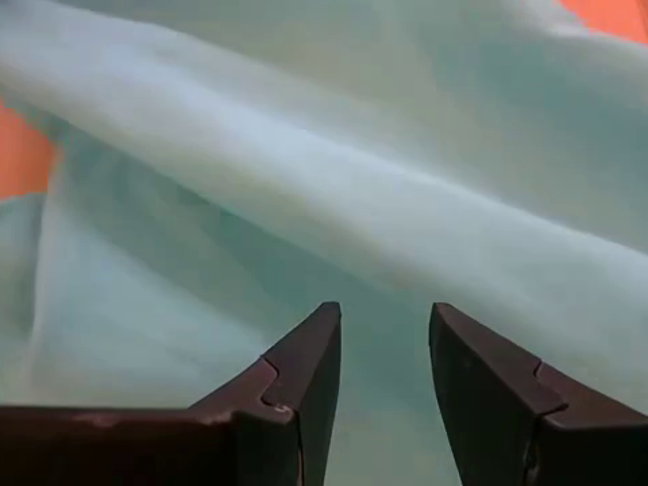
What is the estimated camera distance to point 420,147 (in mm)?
184

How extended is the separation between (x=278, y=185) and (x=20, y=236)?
0.12 m

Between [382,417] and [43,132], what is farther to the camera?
[43,132]

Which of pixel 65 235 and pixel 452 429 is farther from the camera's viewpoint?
pixel 65 235

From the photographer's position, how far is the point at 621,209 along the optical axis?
0.552 ft

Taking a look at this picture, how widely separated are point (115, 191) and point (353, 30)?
12.9 centimetres

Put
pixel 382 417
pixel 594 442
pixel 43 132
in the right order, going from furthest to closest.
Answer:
1. pixel 43 132
2. pixel 382 417
3. pixel 594 442

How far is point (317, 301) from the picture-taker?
168mm

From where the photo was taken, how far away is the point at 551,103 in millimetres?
181

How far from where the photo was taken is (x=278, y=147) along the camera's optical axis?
0.585 ft

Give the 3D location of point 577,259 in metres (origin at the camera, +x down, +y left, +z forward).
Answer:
(0.006, -0.095, 0.161)

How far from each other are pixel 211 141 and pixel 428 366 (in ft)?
0.40

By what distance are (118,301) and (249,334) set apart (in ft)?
0.18

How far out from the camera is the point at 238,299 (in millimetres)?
174

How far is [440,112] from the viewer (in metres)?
0.19

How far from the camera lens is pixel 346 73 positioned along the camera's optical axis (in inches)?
7.72

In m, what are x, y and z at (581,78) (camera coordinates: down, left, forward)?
(-0.069, -0.108, 0.181)

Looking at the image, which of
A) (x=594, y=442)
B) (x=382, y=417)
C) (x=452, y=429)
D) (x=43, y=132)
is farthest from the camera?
(x=43, y=132)

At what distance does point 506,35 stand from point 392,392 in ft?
0.53

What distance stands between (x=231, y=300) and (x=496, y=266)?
10.2 cm

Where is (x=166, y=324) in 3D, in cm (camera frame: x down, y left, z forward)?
(3.2, 6.1, 17.0)

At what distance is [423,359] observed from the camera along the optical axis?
0.16 metres

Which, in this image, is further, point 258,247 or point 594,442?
point 258,247
